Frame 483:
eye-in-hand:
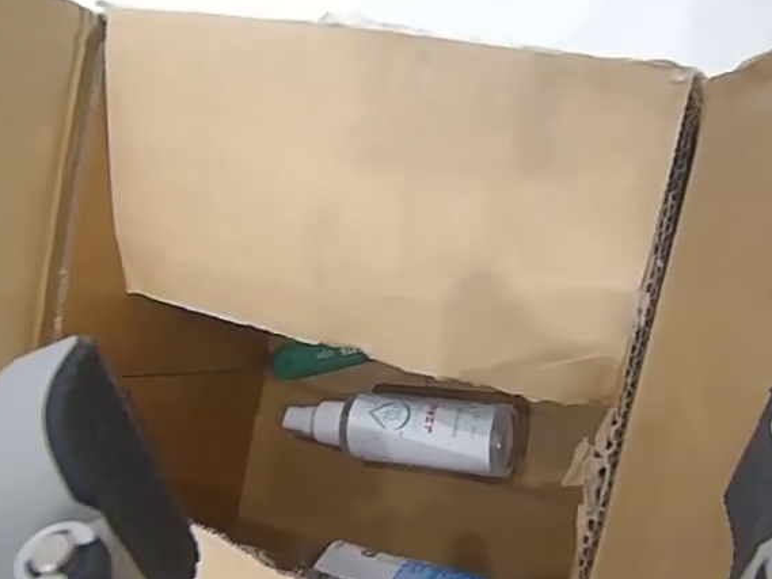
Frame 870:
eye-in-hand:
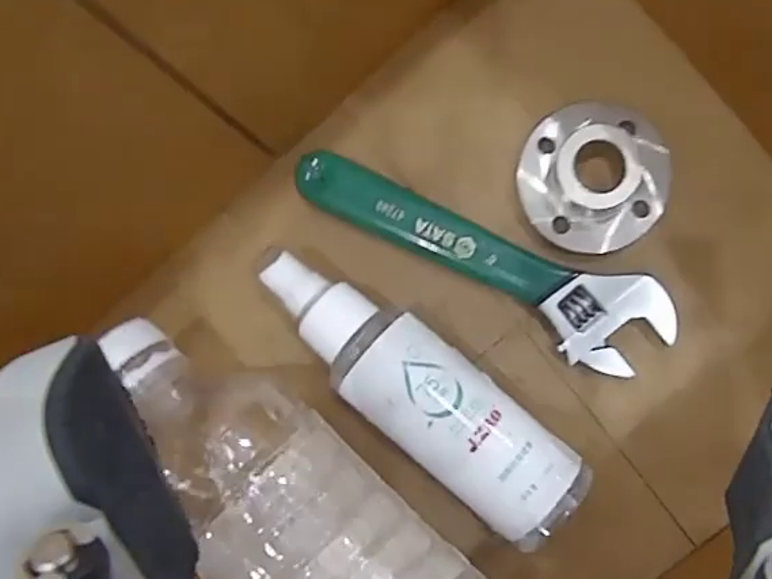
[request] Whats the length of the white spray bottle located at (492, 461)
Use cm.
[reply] I'd guess 14.3 cm.
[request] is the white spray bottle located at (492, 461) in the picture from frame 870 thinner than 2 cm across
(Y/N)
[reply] N
